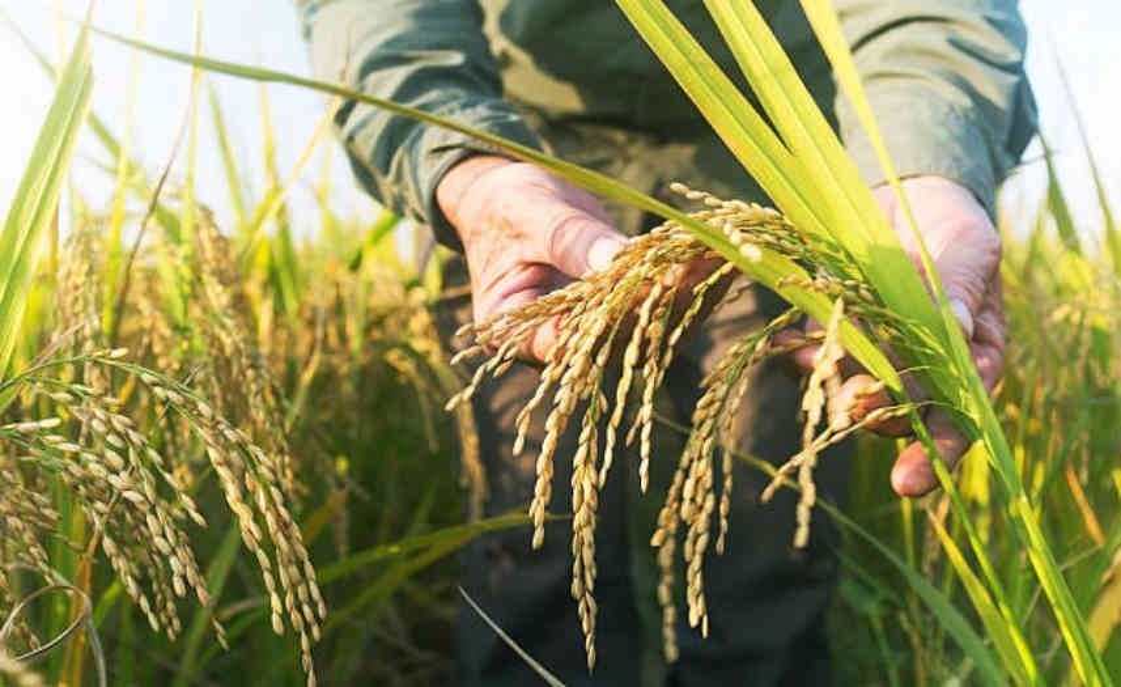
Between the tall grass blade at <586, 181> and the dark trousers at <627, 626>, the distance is six hundred ten millimetres.
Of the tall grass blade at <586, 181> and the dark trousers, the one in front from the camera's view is the tall grass blade.
